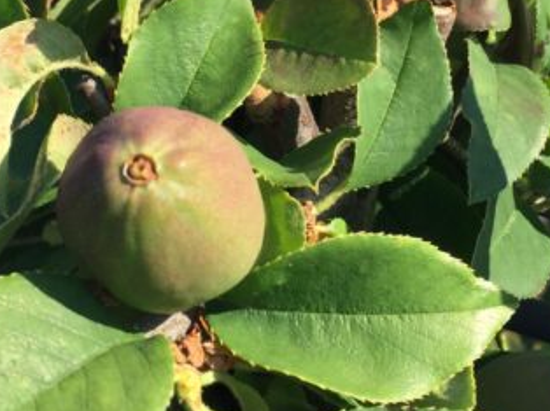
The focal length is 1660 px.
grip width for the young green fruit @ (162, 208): 3.9 cm.
